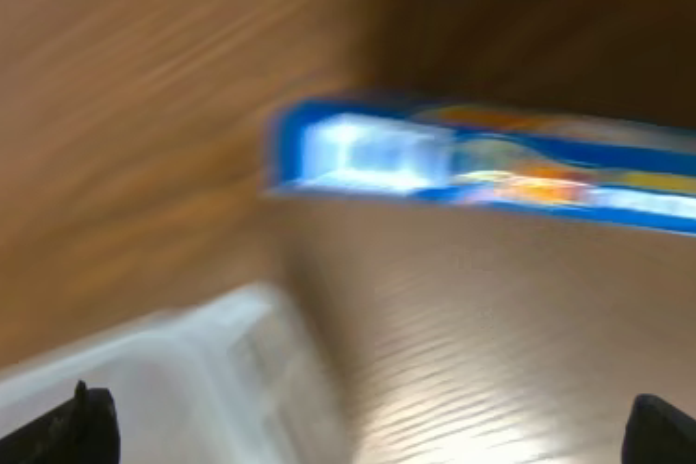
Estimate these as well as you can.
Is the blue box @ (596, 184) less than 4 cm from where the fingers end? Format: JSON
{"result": false}
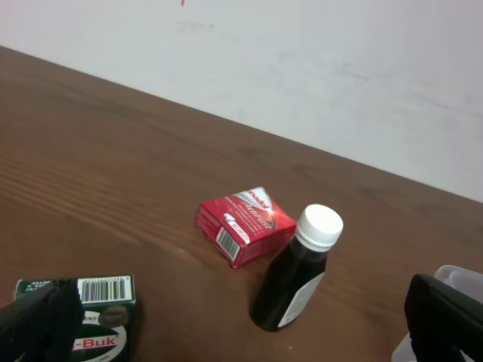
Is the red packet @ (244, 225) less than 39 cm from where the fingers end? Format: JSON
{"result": true}
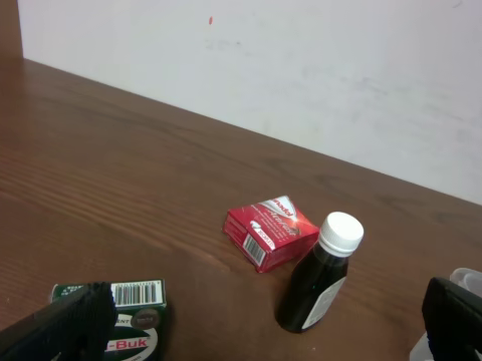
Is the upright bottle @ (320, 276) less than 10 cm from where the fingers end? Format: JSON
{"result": false}
